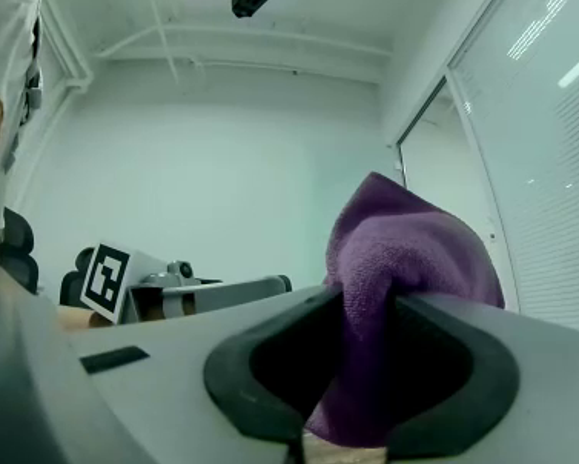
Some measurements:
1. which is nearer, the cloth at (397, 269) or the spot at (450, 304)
spot at (450, 304)
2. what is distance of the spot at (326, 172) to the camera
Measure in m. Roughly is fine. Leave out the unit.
2.0
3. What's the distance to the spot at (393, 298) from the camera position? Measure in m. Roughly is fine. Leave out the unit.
0.1
